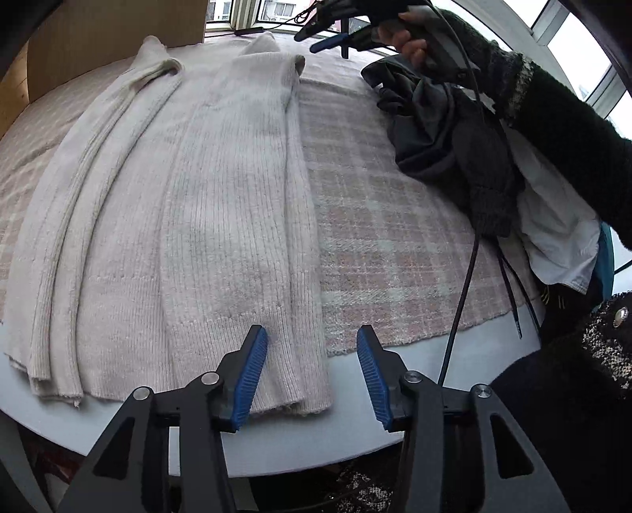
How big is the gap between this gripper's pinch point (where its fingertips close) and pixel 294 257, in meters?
0.044

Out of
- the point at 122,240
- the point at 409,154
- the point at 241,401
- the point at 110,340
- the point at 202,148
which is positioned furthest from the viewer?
the point at 409,154

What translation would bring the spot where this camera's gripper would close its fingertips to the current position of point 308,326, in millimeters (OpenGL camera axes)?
(-3, 2, 0)

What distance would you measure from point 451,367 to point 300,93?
32.9 cm

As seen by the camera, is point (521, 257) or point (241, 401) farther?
point (521, 257)

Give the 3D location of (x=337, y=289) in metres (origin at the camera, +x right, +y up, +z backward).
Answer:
(0.015, -0.015, -0.153)

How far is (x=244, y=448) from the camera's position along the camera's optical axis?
10.1cm

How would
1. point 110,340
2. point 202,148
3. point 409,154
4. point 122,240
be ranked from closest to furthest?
point 110,340 < point 122,240 < point 202,148 < point 409,154

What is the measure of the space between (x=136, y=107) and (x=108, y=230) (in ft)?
0.525

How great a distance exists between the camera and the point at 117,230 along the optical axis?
0.399ft

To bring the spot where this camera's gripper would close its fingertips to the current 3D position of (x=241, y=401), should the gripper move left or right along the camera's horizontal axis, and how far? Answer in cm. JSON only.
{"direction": "left", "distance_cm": 2.5}

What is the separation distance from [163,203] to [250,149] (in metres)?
0.075

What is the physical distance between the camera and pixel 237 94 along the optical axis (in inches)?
7.51

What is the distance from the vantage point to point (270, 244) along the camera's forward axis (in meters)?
0.137

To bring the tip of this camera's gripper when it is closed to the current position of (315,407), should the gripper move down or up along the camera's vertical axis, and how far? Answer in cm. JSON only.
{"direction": "down", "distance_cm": 4.1}

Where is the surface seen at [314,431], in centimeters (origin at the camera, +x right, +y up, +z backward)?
(0.0, -9.2, -11.4)

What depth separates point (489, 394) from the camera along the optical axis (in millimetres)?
59

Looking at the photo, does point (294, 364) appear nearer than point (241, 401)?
No

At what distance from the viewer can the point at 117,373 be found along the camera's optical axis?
93 mm

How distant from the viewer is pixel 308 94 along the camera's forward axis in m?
0.249

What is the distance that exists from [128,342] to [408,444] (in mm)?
140

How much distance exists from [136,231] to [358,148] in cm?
20.7

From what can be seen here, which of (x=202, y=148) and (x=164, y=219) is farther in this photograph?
(x=202, y=148)

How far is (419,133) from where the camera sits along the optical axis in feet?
0.687

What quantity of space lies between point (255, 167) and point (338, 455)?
194 millimetres

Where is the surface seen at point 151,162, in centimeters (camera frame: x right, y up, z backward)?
(-12.6, 8.0, -14.6)

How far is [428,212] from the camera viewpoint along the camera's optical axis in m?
0.207
